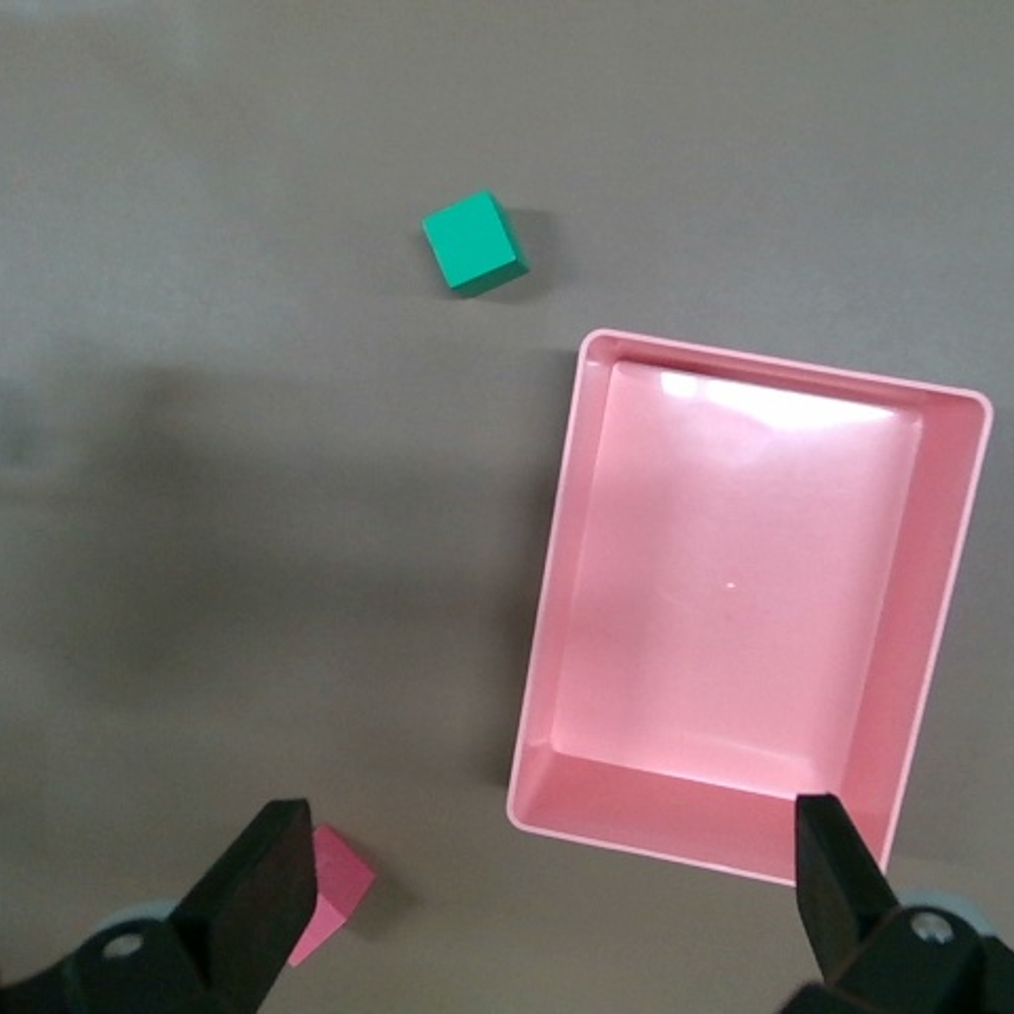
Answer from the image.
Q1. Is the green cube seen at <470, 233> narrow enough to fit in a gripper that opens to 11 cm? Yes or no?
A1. yes

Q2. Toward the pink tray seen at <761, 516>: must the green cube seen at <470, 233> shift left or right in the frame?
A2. right

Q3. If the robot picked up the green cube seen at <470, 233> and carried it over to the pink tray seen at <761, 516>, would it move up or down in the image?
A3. down

